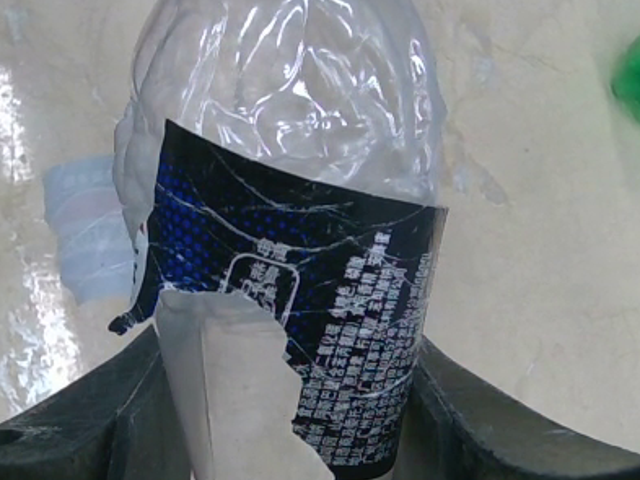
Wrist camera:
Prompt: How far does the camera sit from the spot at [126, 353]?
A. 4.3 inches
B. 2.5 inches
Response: A. 4.3 inches

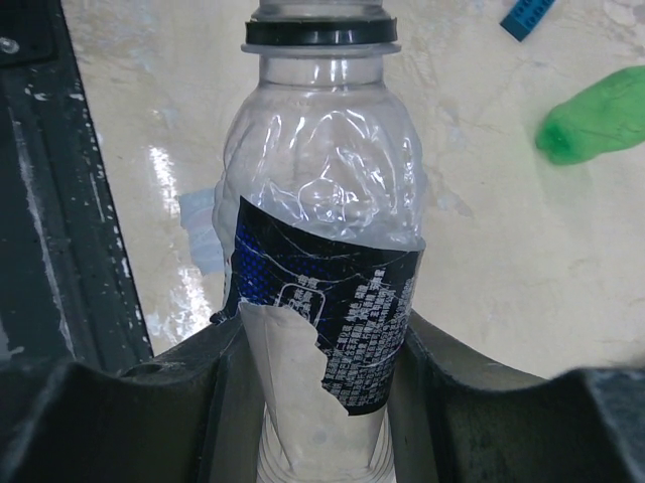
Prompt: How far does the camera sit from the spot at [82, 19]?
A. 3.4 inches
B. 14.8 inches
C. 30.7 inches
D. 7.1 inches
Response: B. 14.8 inches

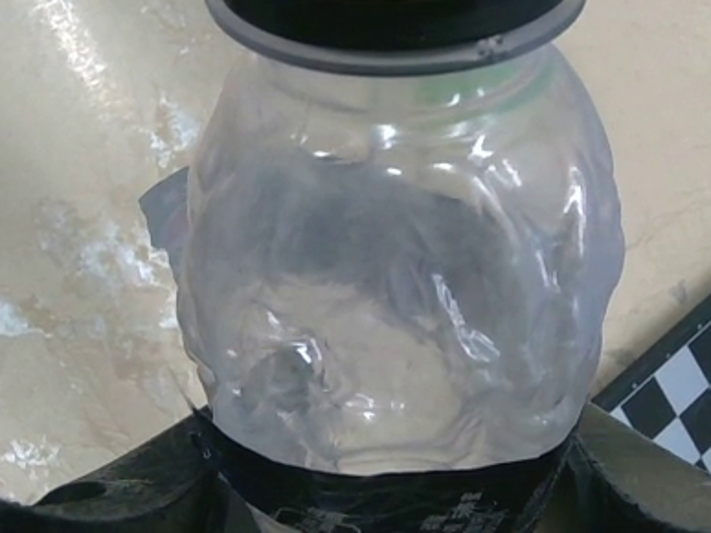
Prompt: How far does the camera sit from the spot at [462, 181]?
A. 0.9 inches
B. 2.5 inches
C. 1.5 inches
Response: B. 2.5 inches

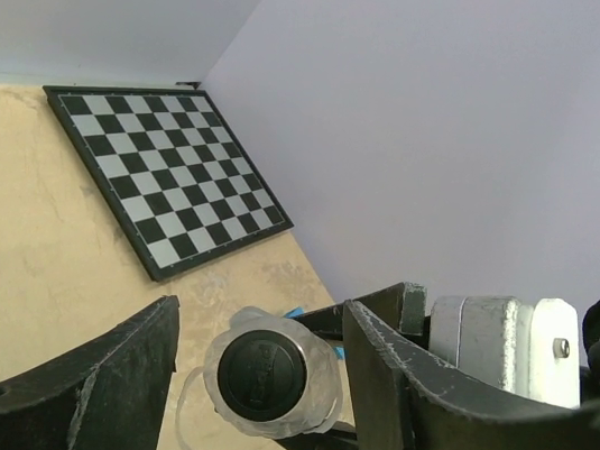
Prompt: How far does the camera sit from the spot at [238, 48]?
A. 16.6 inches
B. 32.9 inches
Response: B. 32.9 inches

